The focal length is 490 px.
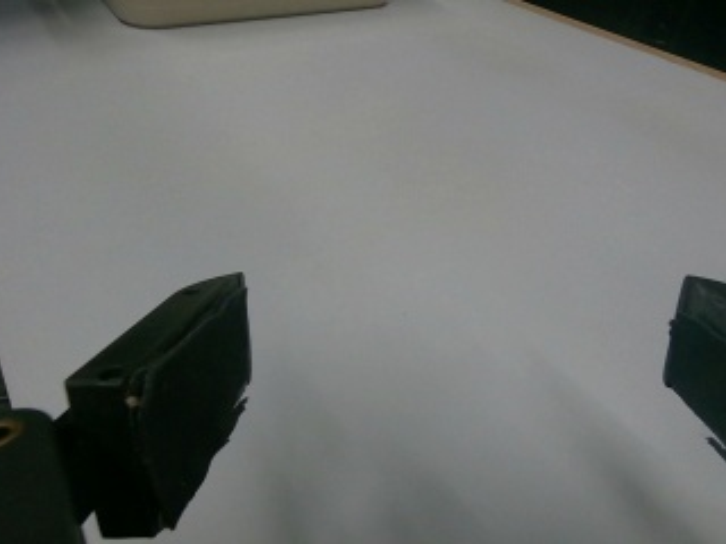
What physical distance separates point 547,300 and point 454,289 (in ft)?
0.122

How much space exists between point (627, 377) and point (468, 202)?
111mm

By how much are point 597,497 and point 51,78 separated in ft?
1.253

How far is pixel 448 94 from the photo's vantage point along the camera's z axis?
0.334m

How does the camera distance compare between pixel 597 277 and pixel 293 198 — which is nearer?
pixel 597 277

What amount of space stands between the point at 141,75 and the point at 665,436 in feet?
1.180

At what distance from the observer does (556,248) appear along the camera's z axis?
0.700 feet

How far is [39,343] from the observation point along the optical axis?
0.172 m

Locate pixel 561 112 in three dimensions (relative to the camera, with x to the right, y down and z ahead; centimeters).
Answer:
(13.4, -10.8, 32.1)

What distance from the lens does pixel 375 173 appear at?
0.256 meters

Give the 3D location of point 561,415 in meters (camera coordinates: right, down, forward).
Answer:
(0.063, 0.046, 0.151)

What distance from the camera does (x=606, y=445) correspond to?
143 millimetres

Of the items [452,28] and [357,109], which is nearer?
[357,109]

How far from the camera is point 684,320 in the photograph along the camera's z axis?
85mm

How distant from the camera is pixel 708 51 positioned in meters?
1.052

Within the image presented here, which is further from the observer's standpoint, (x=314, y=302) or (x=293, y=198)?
(x=293, y=198)

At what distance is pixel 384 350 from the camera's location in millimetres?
171
